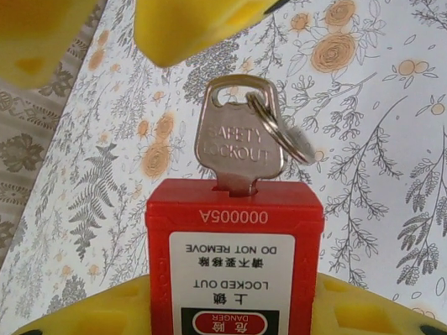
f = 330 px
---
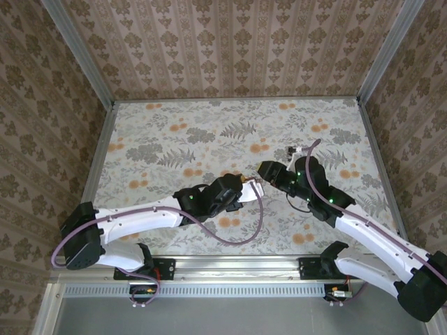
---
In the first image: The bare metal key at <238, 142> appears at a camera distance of 70 mm.
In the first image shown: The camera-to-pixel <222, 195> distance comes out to 72 mm.
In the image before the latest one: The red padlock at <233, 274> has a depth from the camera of 70 mm.
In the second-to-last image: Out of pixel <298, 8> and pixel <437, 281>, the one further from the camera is pixel <298, 8>.
